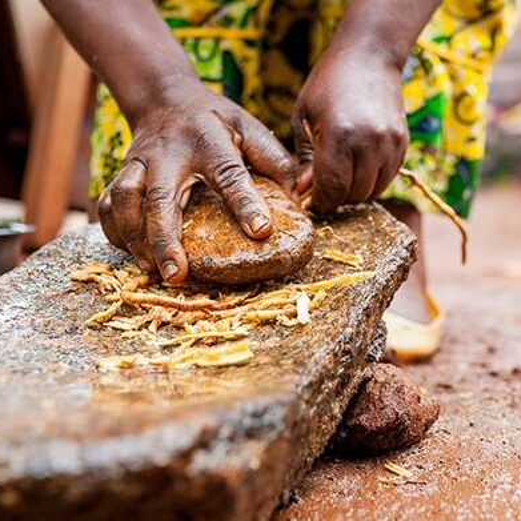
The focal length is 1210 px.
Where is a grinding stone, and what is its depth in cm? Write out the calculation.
Location: (239, 249)
Edges: (183, 239), (313, 239)
Apparent span = 313 - 183 = 130 px
Actual span ~ 8.5 cm
Depth = focal length * actual span / apparent span = 1210 * 8.5 / 130 = 79.1 cm
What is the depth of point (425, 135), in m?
1.05
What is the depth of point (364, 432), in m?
0.75
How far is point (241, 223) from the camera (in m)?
0.79
